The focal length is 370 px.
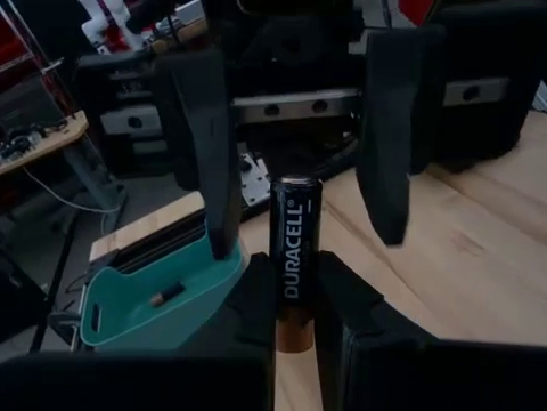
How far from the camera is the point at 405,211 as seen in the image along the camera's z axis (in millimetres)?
97

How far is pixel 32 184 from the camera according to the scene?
9.694 ft

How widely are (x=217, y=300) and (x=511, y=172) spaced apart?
1.302 feet

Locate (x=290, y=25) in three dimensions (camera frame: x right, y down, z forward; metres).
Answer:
(0.006, -0.073, 0.152)

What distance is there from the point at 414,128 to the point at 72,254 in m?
2.760

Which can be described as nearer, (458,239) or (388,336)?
(388,336)

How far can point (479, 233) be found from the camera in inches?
16.73

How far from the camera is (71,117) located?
2531 millimetres

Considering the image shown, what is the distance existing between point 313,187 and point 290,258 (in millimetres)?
19

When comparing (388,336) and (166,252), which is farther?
(166,252)

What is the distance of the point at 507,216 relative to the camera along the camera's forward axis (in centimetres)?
43.1

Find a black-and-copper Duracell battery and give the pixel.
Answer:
(294,247)

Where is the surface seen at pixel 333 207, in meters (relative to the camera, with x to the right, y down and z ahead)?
(0.087, 0.003, 0.554)

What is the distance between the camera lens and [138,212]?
2.622 meters

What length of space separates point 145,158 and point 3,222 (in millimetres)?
3784

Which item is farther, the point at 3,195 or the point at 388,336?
the point at 3,195

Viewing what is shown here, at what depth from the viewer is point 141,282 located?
0.509 m

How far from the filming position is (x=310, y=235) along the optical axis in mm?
95
